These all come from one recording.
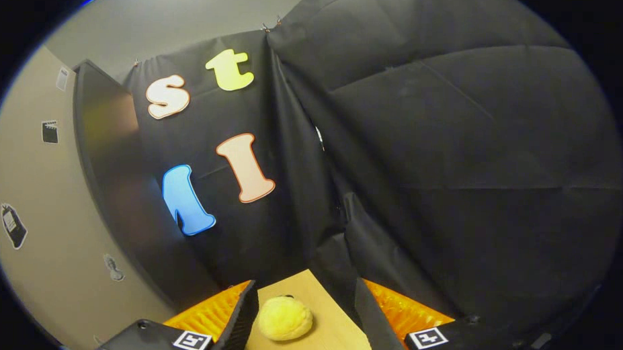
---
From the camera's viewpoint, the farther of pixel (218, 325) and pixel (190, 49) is pixel (190, 49).
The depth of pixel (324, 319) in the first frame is 0.50 metres.
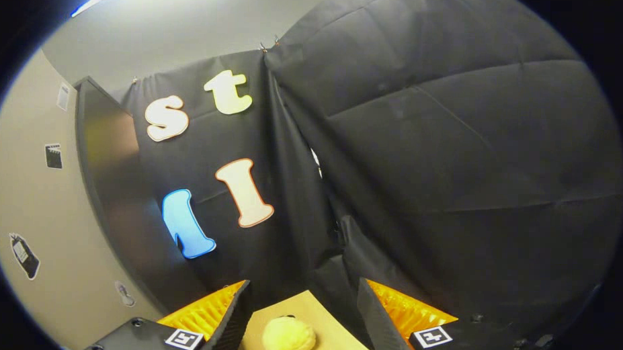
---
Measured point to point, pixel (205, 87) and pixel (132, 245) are 0.93 metres apart.
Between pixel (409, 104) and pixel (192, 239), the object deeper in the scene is pixel (192, 239).
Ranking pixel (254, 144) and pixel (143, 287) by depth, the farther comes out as pixel (254, 144).
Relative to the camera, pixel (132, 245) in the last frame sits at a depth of 0.27 metres.
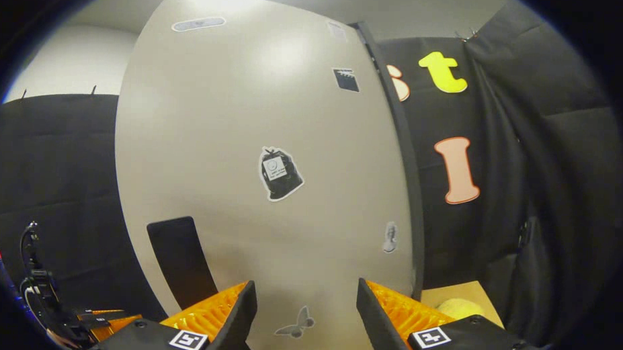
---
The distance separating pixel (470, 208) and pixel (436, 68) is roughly 0.79 metres.
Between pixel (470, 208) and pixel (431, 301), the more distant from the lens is pixel (470, 208).
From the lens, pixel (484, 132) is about 0.76 metres away.
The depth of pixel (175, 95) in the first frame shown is 0.77 metres.
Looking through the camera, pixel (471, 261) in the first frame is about 0.47 metres away.
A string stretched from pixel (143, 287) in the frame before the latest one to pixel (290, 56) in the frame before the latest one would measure 1.14 metres.
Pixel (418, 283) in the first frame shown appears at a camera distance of 0.64 metres.
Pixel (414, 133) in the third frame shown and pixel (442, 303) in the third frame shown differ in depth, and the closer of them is pixel (442, 303) in the third frame shown.
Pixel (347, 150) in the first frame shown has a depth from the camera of 0.81 metres.
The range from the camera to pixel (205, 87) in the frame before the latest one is 0.91 metres.
